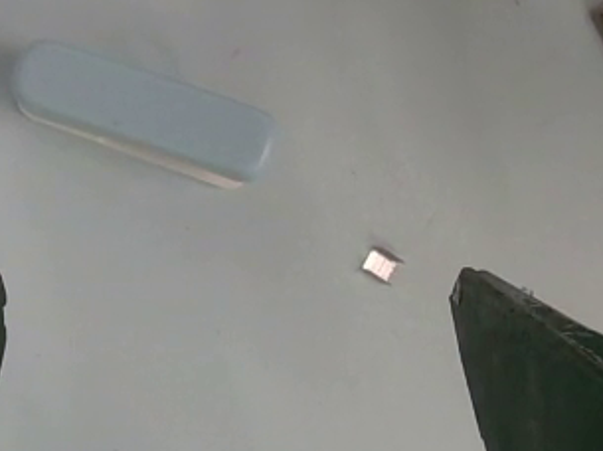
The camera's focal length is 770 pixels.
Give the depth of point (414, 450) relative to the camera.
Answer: 37.6 cm
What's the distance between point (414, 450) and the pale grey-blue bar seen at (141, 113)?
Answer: 20.7 cm
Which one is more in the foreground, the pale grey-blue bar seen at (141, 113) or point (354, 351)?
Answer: The pale grey-blue bar seen at (141, 113)
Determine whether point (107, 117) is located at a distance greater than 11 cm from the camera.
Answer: Yes
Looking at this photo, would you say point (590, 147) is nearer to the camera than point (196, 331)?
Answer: No
